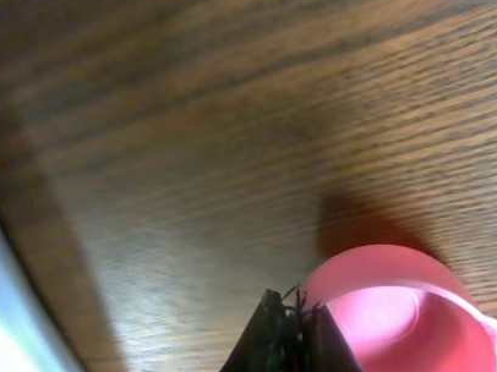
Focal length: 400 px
**Is the pink scoop cup on the gripper's right or left side? Tell me briefly.**
Hmm, right.

**Does the robot need to move its hand up or down, as its camera sees things, to point at the pink scoop cup? Tell me briefly.**
Move down in the image.

